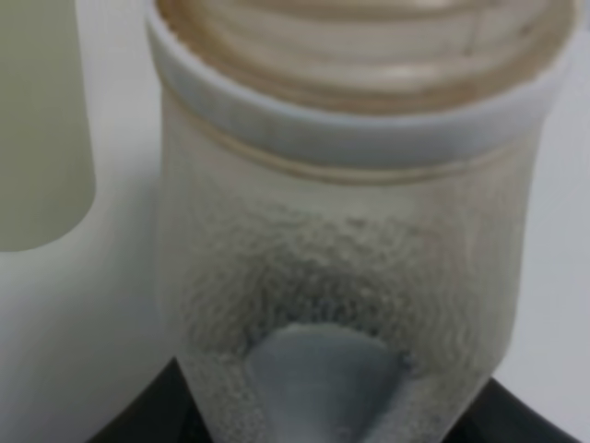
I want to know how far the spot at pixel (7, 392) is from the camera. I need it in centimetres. 18.0 cm
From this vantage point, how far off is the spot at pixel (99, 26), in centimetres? 30.5 cm
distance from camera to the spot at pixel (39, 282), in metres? 0.207 m
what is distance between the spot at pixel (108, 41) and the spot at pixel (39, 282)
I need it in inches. 5.9 in
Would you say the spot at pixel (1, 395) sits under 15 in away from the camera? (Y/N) Y
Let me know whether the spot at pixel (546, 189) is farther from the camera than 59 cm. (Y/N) N
